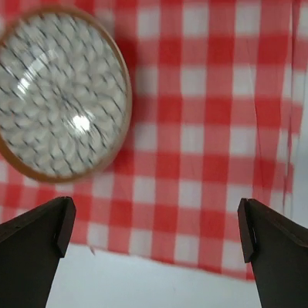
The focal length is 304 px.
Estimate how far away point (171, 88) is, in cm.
34.3
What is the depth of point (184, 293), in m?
0.38
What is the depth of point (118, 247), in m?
0.37
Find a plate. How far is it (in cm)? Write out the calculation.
Pixel: (56, 95)
Opposite edges: (57, 6), (57, 183)
Span in the image = 183 − 6 = 177 px
Real span ≈ 20.3 cm
Distance = focal length × real span / span in the image = 304 × 20.3 / 177 = 34.9 cm
